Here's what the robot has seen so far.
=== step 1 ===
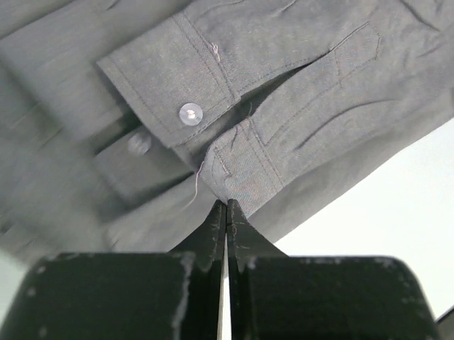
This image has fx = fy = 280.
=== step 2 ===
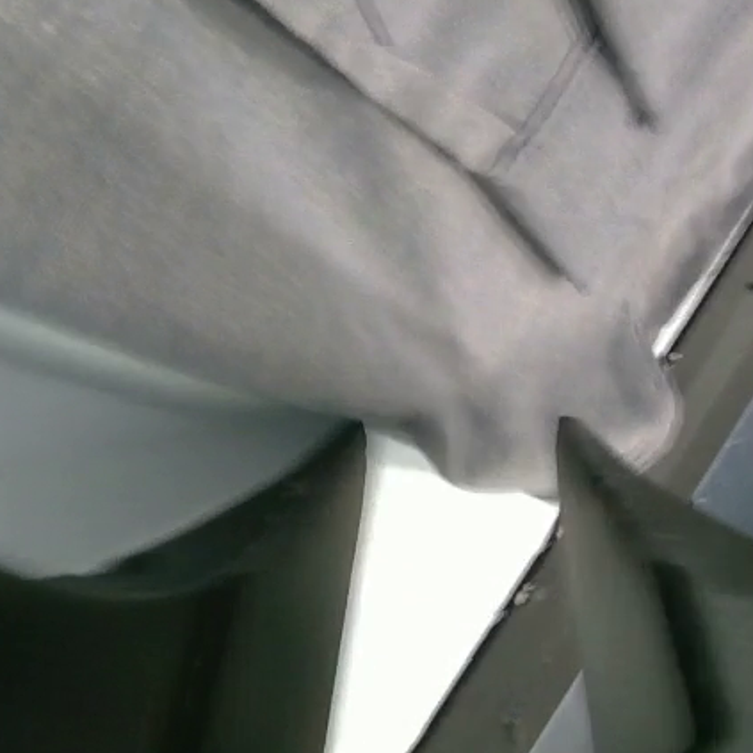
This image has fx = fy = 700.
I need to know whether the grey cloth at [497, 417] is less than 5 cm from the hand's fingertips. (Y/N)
Y

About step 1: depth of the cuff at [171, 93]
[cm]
14.7 cm

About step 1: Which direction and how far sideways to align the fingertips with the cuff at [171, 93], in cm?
2.9 cm left

